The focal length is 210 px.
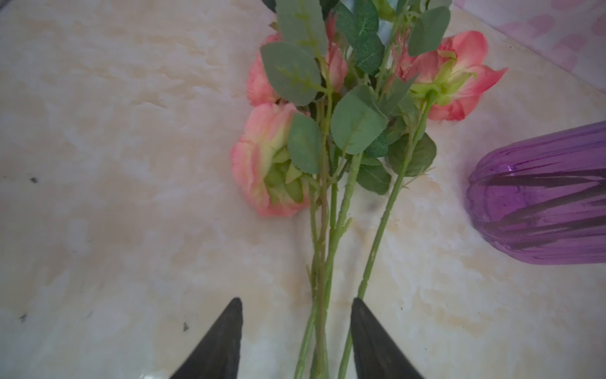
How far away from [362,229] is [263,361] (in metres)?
0.122

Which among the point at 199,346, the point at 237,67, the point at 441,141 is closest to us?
the point at 199,346

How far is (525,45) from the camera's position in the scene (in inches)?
11.81

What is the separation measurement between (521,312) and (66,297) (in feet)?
1.228

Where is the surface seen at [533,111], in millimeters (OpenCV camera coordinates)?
(299, -91, 264)

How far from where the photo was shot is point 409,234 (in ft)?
0.642

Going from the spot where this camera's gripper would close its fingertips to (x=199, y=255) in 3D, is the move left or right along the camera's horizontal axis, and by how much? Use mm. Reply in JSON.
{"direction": "left", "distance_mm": 71}

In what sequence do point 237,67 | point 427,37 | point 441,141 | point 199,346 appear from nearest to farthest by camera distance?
point 199,346
point 427,37
point 237,67
point 441,141

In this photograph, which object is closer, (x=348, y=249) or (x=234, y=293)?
(x=234, y=293)

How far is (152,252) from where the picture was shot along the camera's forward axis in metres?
0.154

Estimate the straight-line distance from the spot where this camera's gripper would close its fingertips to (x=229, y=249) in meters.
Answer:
0.086

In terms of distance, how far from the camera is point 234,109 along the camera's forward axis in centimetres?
18.9

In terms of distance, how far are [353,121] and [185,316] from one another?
172mm

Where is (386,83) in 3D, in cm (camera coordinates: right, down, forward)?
(7.4, -8.0, 17.0)

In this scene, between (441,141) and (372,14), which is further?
(441,141)

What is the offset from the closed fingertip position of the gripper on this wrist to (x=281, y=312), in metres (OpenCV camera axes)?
(-0.009, 0.037, 0.067)

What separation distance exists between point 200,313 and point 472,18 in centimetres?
44.4

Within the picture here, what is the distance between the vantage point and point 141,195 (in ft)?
0.525

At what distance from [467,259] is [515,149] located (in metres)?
0.100

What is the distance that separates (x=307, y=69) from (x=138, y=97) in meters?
0.147

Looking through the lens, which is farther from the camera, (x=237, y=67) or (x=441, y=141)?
(x=441, y=141)

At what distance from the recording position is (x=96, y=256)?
0.147m

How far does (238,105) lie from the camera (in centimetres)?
19.0

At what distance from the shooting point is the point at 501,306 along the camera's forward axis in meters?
0.198

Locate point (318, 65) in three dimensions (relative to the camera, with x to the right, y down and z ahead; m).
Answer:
(0.015, -0.074, 0.135)

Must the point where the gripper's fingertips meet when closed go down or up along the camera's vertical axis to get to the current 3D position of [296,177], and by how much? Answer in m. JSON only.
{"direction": "up", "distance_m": 0.058}

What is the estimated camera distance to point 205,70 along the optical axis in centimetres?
19.2
